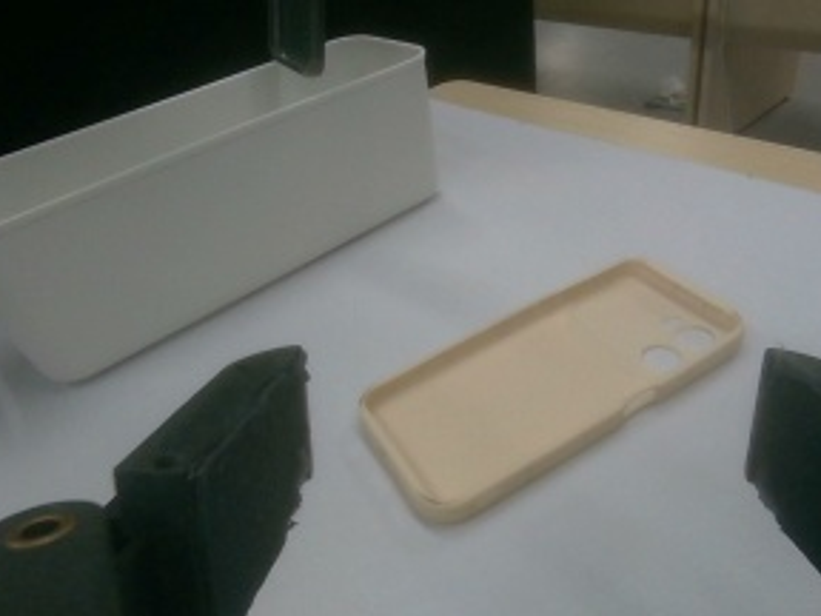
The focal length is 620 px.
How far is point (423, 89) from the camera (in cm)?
37.9
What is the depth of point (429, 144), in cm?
40.0
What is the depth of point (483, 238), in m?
0.38
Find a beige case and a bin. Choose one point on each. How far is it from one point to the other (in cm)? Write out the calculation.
Beige case: pixel (557, 386), depth ≈ 27.8 cm
Bin: pixel (186, 201), depth ≈ 31.5 cm
Gap across the image ≈ 20.5 cm
Depth gap = 31.5 - 27.8 = 3.7 cm
Straight-line distance = √(gap across the image² + depth gap²) = √(20.5² + 3.7²) = 20.8 cm
